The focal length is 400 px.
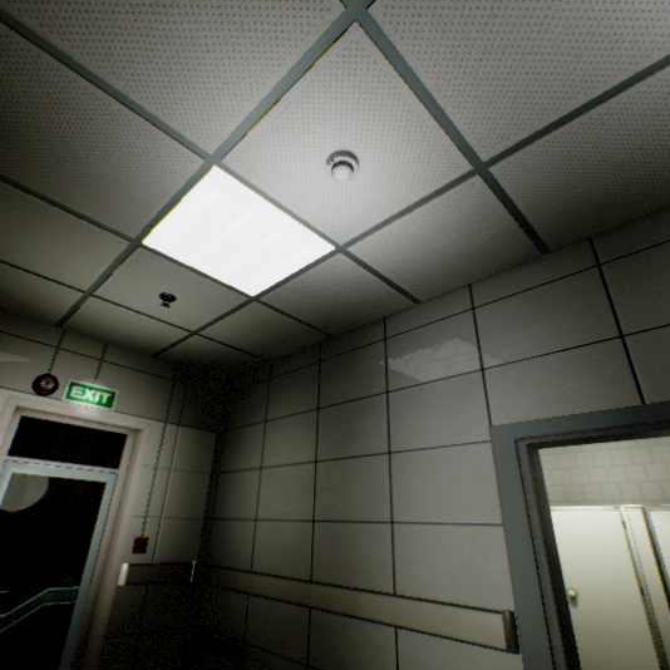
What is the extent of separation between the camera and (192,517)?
14.6 ft

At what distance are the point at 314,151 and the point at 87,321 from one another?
3036 mm

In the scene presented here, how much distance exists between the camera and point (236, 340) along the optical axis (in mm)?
4150

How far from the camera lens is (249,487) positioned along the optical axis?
4171mm

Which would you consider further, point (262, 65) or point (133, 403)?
point (133, 403)

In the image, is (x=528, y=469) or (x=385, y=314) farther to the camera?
(x=385, y=314)

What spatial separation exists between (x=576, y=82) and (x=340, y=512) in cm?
309

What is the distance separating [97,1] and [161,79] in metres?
0.32

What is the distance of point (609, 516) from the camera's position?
5.13 m

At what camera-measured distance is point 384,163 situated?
2.12 m

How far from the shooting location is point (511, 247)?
8.94 feet

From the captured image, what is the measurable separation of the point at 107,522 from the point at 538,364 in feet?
13.7

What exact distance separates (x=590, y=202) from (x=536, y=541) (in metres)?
1.93

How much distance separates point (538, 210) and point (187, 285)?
2552 mm

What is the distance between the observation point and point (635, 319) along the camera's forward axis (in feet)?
7.58

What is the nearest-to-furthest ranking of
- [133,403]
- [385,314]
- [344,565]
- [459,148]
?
1. [459,148]
2. [344,565]
3. [385,314]
4. [133,403]

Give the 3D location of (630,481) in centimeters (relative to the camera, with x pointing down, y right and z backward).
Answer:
(215, 434, -608)

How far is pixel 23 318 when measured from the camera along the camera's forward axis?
3.80 meters

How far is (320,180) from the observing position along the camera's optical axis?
222 centimetres

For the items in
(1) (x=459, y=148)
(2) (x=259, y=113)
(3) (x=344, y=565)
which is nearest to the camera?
(2) (x=259, y=113)

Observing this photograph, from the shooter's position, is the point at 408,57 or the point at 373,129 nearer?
the point at 408,57

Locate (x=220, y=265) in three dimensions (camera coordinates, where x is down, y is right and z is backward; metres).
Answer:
(-0.52, -0.86, -2.96)

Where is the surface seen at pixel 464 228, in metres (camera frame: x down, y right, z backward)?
(-0.67, 0.82, -2.56)
